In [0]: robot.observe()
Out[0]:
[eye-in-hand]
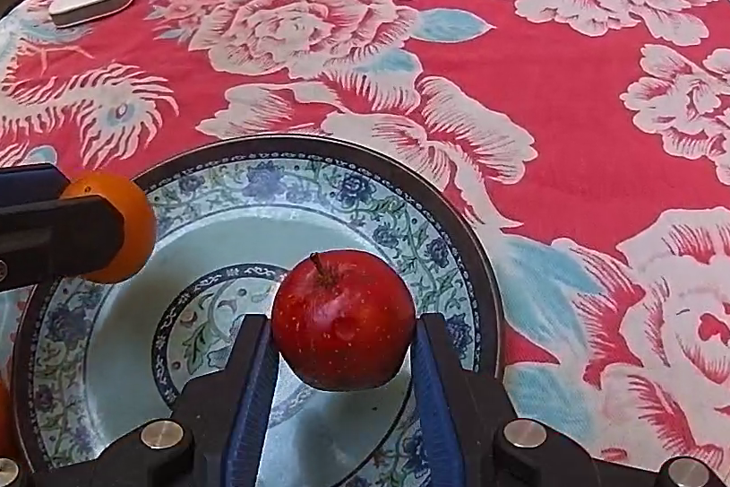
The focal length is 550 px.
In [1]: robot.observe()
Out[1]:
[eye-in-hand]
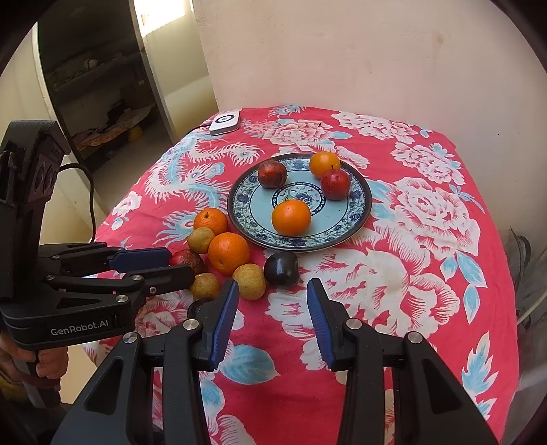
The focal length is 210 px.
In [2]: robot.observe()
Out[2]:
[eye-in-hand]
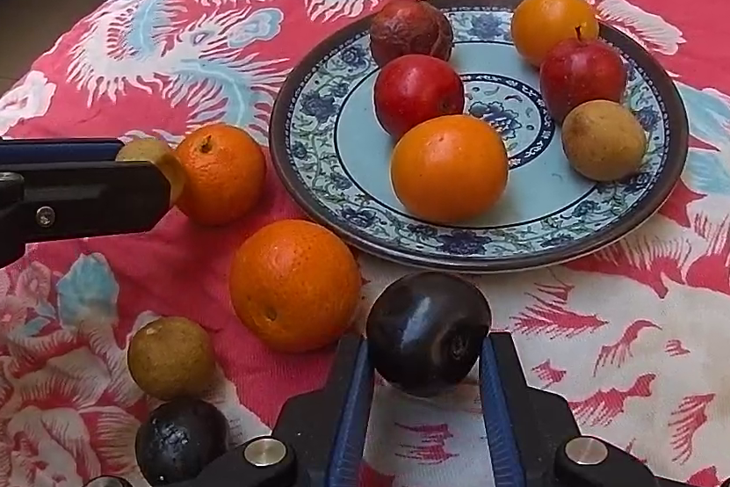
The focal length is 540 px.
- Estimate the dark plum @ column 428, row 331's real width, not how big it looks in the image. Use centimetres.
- About 2.6 cm.
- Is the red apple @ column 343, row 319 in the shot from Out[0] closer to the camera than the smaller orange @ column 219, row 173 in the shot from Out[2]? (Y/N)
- Y.
